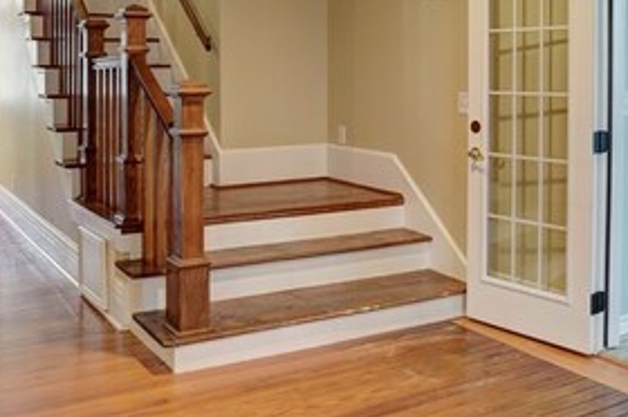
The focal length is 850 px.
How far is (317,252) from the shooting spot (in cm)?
474

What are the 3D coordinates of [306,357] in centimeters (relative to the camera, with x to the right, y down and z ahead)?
(-3, 71, 412)

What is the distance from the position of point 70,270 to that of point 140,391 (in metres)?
2.11

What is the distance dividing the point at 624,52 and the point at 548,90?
1.30ft

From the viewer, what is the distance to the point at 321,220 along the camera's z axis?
508 centimetres

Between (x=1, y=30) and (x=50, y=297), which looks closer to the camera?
(x=50, y=297)

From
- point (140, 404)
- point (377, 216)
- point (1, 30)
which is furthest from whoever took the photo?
point (1, 30)

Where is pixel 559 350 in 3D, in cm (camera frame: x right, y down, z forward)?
(120, 69, 415)

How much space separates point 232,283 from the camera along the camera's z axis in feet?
14.9

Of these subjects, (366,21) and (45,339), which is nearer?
(45,339)

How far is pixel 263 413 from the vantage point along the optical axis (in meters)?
3.46

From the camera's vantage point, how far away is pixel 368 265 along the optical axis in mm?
4925

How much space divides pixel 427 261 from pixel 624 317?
1.20 m

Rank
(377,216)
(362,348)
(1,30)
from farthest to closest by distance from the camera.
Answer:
(1,30)
(377,216)
(362,348)

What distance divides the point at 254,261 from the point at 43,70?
2411 mm

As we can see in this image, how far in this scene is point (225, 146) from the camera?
582 centimetres

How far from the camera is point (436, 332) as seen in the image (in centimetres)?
447

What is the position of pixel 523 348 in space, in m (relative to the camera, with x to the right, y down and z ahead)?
(1.04, 0.69, 4.22)

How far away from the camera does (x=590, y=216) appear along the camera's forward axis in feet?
13.0

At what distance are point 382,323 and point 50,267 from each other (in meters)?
2.64

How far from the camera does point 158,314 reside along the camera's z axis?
4.34 m

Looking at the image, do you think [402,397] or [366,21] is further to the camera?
[366,21]

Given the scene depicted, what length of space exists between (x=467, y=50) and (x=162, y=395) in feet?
8.09
